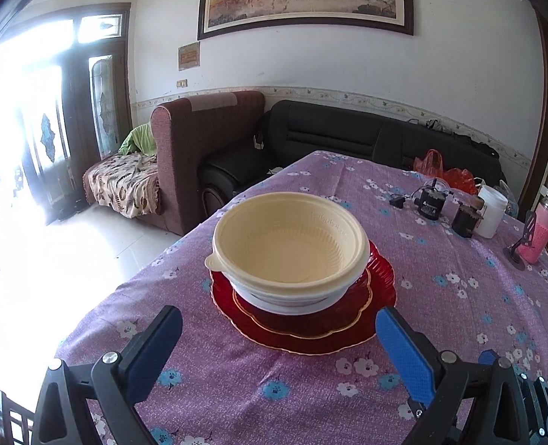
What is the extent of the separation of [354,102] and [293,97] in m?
0.494

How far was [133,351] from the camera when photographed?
6.3 centimetres

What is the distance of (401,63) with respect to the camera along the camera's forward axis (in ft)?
3.853

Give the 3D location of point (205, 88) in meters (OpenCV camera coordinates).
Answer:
(-0.691, -1.359, 1.975)

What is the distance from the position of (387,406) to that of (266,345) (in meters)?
0.134

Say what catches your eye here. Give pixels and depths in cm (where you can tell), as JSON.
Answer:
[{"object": "cream bowl", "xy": [289, 246], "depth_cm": 26.3}, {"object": "white bowl", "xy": [280, 303]}]

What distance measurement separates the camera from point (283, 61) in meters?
1.558

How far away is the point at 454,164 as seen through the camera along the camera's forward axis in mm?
1114

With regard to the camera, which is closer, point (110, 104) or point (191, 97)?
point (191, 97)

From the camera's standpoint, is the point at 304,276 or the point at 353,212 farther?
the point at 353,212

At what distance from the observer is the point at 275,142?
1.588 metres

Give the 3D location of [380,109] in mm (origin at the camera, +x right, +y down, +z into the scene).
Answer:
(776, -858, 1439)

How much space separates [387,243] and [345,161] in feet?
1.337

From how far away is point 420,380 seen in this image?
0.055m

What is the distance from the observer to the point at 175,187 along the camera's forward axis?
1.286 m

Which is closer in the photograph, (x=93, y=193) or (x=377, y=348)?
(x=377, y=348)

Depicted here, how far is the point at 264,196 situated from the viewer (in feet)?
0.881

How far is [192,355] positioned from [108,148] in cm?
326.7
